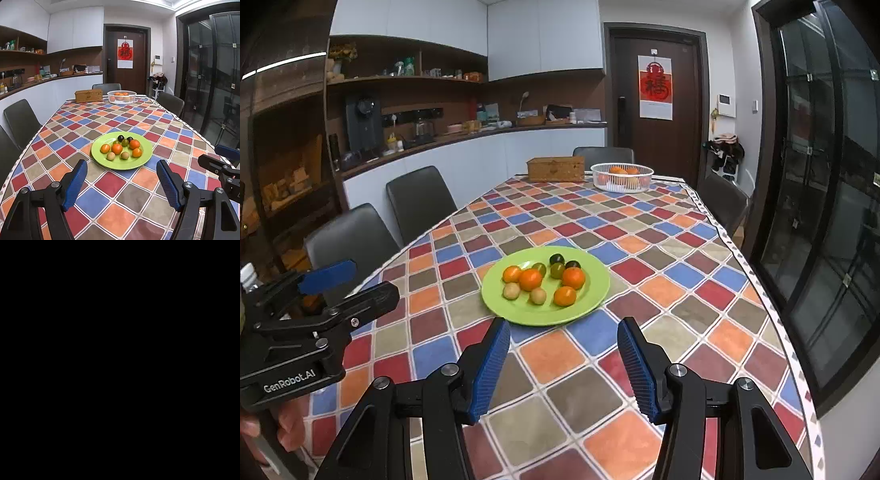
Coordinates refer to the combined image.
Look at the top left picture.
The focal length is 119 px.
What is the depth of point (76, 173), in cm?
9.5
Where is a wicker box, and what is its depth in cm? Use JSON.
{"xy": [88, 95], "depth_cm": 100.4}
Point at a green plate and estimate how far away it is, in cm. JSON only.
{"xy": [147, 152], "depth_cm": 40.6}
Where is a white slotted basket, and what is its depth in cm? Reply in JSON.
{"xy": [121, 97], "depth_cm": 96.3}
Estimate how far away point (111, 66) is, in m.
2.209
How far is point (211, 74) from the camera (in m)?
1.103
